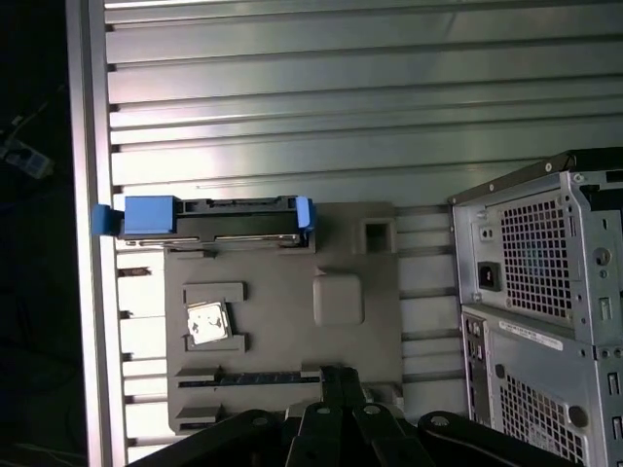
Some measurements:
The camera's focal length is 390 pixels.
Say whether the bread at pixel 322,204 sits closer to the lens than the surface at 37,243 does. I can't spot any bread.
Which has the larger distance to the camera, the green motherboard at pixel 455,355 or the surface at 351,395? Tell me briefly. I don't see the green motherboard anywhere in the frame.
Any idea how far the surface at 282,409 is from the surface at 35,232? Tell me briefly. approx 1133mm
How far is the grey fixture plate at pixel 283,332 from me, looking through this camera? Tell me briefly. About 356mm from the camera.
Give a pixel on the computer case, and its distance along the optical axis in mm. 535,293, 262mm
